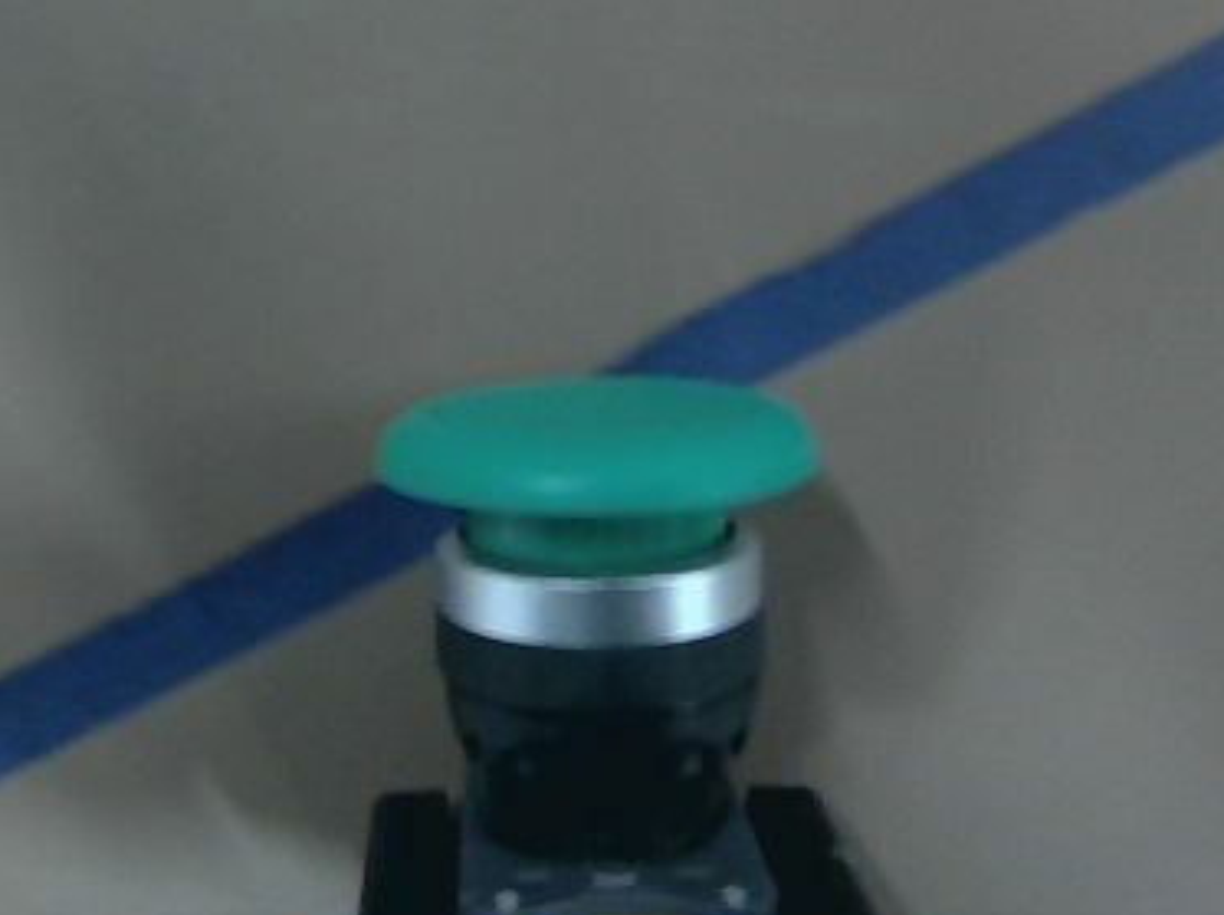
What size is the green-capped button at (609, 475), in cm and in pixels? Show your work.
True size ~ 4.1 cm
Edge pixels: (379, 475), (812, 475)
Apparent size = 812 - 379 = 433 px
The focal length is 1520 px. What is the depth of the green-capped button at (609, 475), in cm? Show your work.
Depth = focal length * true size / apparent size = 1520 * 4.1 / 433 = 14.4 cm
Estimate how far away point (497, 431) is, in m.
0.142
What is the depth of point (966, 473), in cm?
16.2
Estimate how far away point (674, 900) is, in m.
0.130
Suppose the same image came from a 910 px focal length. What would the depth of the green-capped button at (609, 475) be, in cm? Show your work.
Depth = focal length * true size / apparent size = 910 * 4.1 / 433 = 8.6 cm
